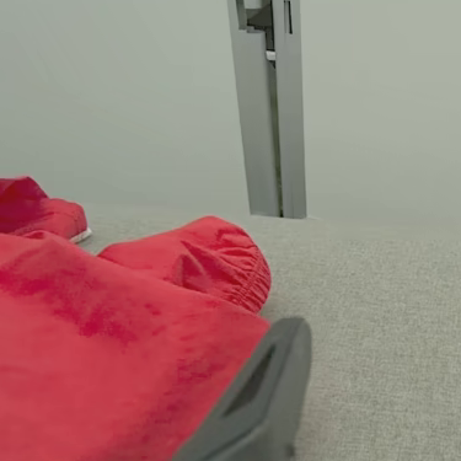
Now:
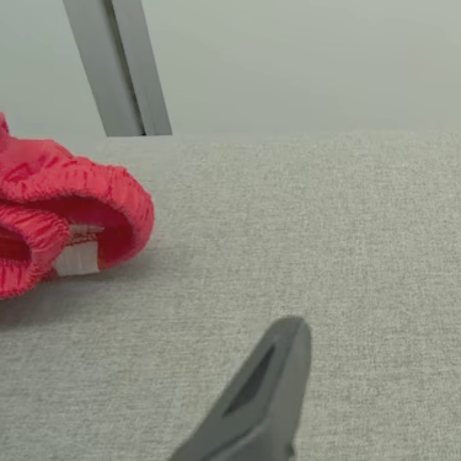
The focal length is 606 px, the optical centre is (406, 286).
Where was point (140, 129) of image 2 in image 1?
[278, 207]
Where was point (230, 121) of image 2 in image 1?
[358, 208]
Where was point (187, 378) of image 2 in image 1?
[368, 445]
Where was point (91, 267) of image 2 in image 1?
hidden
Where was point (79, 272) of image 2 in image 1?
hidden
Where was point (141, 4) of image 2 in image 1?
[301, 103]
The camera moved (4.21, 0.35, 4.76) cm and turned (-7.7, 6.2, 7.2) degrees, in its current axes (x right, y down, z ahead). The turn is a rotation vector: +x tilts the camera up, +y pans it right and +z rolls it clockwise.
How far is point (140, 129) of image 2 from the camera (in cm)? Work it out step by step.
Same point in image 1: (278, 207)
Lens distortion: small
Without the rotation = (278, 207) rotated by (7.7, -6.2, -7.2) degrees = (189, 141)
Parallax in x = 189 - 140 = 49 px
Pixels from centre = 189 - 406 = -217 px
Depth = (focal length · move right - pixels from centre · move ahead) / parallax = (606 · 4.21 - (-217) · 4.76) / 49 = (2551.26 - (-1032.92)) / 49 = 3584.18 / 49 = 73.1 cm
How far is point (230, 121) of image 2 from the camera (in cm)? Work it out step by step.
Same point in image 1: (358, 208)
Lens distortion: small
Without the rotation = (358, 208) rotated by (7.7, -6.2, -7.2) degrees = (274, 133)
Parallax in x = 274 - 230 = 44 px
Pixels from centre = 274 - 406 = -132 px
Depth = (focal length · move right - pixels from centre · move ahead) / parallax = (606 · 4.21 - (-132) · 4.76) / 44 = (2551.26 - (-628.32)) / 44 = 3179.58 / 44 = 72.3 cm
